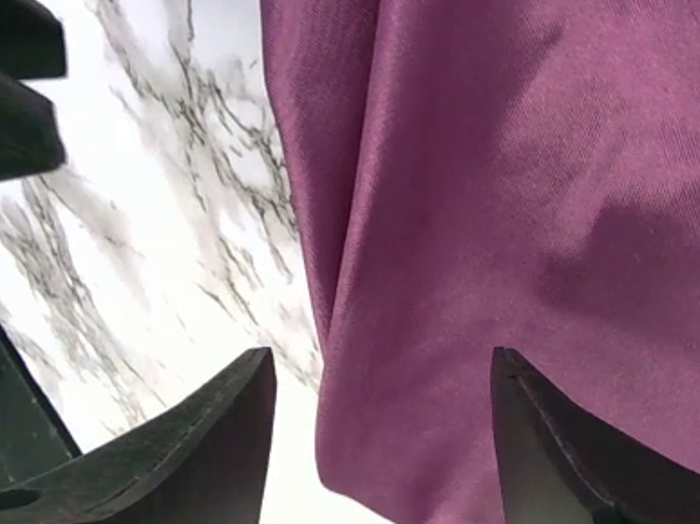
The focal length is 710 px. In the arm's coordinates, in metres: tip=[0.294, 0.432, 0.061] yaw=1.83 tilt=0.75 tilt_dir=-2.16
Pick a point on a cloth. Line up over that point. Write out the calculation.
Cloth: pixel (628, 100)
Spot straight below the gripper: (469, 303)
Offset right in the image ≈ 0.036 m
Offset up in the image ≈ 0.053 m
Image right, in the arm's axes = (cos(yaw), sin(yaw)) = (cos(1.83), sin(1.83)) = (-0.256, 0.967)
Image up, in the arm's axes = (-sin(yaw), cos(yaw)) = (-0.967, -0.256)
Move = offset right × image right + offset up × image up = 0.036 × (-0.256, 0.967) + 0.053 × (-0.967, -0.256) = (-0.060, 0.021) m
New position = tip + move = (0.294, 0.432) + (-0.060, 0.021) = (0.234, 0.453) m
Distance to move = √((-0.060)² + 0.021²) = 0.064 m
Lined up before the move (within 0.02 m)? 0.064 ≥ 0.02, so no
